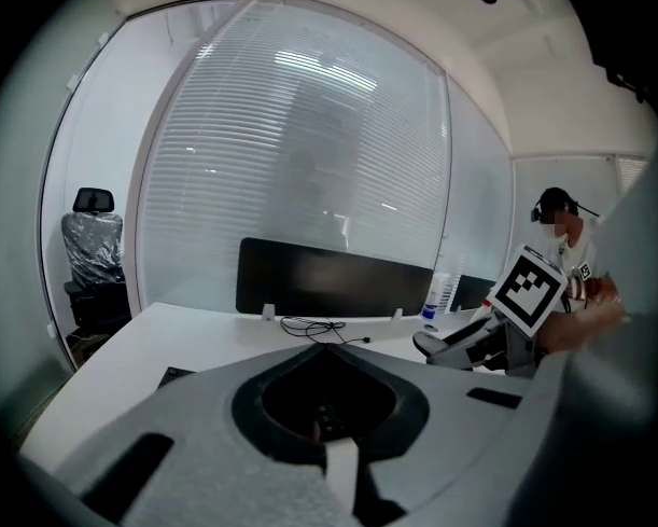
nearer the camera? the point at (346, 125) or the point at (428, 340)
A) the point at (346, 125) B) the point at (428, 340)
B) the point at (428, 340)
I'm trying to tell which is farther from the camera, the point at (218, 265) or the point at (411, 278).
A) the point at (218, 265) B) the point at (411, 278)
B) the point at (411, 278)
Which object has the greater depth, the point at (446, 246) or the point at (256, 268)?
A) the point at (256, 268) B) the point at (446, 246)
B) the point at (446, 246)
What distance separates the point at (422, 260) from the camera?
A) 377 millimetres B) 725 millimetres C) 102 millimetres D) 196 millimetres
B) 725 millimetres
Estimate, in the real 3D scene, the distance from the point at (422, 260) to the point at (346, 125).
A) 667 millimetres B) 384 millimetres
A) 667 millimetres
